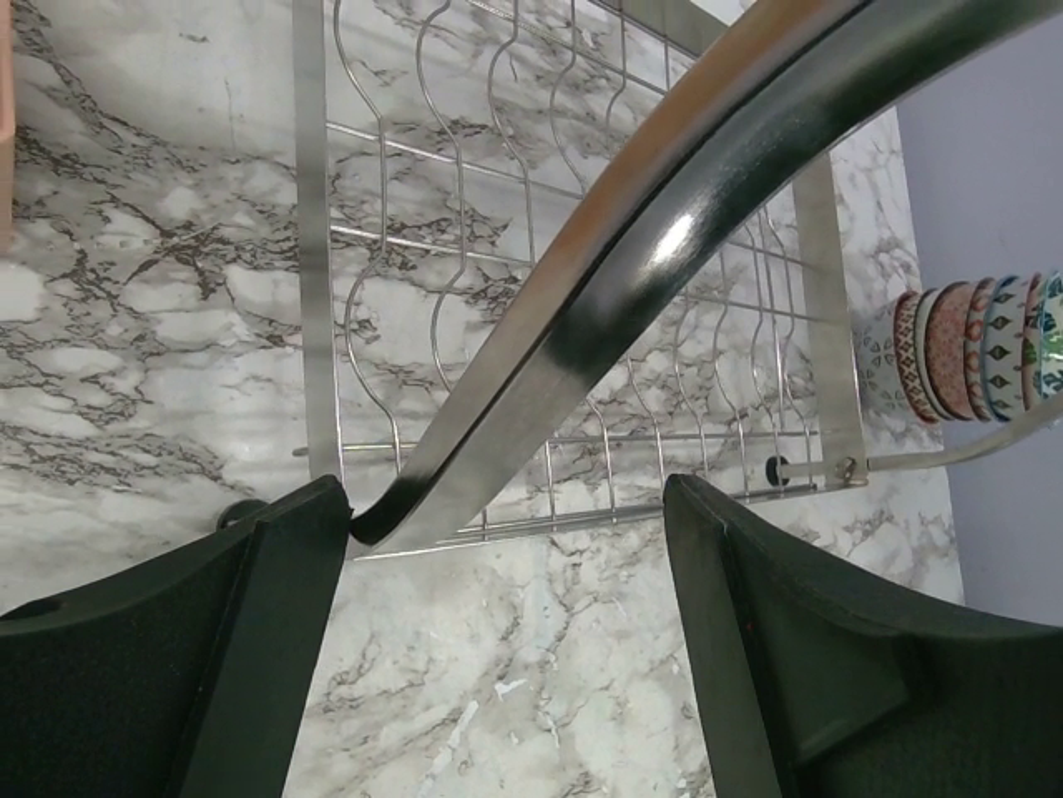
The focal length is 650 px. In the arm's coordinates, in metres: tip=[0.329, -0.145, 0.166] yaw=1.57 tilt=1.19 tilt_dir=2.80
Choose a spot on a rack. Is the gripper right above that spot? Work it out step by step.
Rack: at (462, 120)
Where the gripper would land: (282, 510)
Offset right in the image ~ 0.079 m
Offset up in the image ~ 0.207 m
Image right, in the arm's axes = (cos(yaw), sin(yaw)) = (cos(1.57), sin(1.57)) = (0.001, 1.000)
Image up, in the arm's axes = (-sin(yaw), cos(yaw)) = (-1.000, 0.001)
Move = offset right * image right + offset up * image up = 0.079 * (0.001, 1.000) + 0.207 * (-1.000, 0.001) = (-0.207, 0.079) m
New position = tip + move = (0.329, -0.145) + (-0.207, 0.079) = (0.122, -0.066) m
Distance to move = sqrt((-0.207)**2 + 0.079**2) = 0.222 m
Lined up (within 0.02 m)? 0.222 >= 0.02, so no
